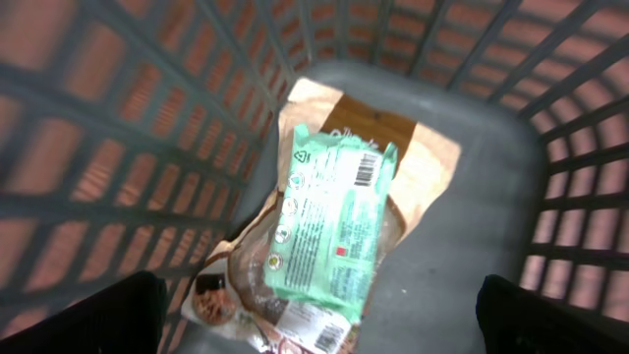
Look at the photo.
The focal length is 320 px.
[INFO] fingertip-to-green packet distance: 12.6 cm
